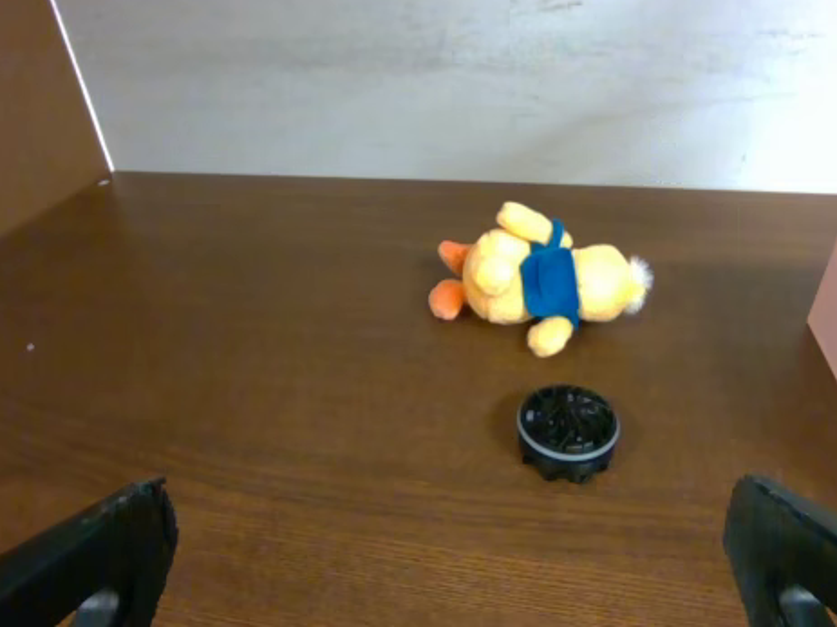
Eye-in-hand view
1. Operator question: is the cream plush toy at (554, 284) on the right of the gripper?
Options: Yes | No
Yes
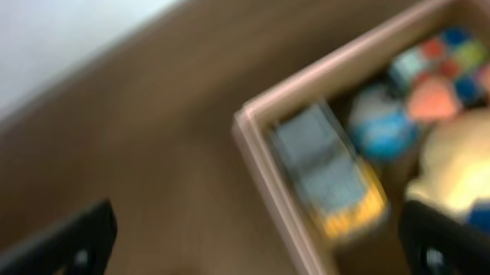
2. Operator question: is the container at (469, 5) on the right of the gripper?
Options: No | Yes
Yes
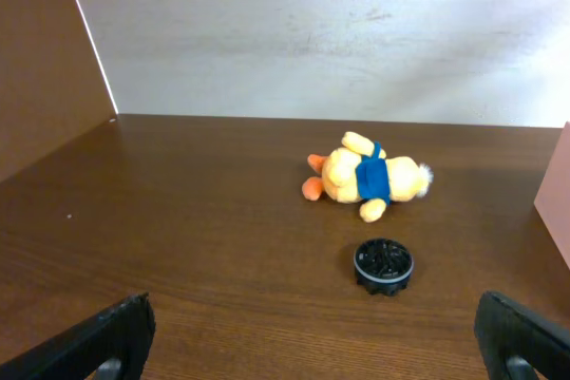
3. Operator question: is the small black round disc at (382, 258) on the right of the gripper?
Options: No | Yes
Yes
